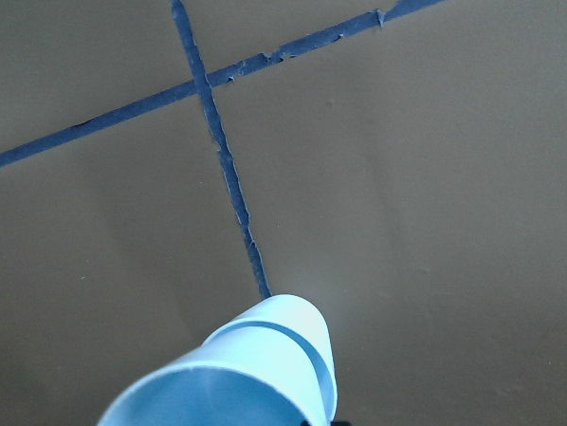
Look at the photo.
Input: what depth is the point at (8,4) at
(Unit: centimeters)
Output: 32.5 cm
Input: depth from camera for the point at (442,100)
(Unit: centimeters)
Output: 27.6 cm
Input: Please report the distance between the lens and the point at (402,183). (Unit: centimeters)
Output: 28.5 cm
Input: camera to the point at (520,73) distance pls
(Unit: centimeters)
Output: 26.7 cm
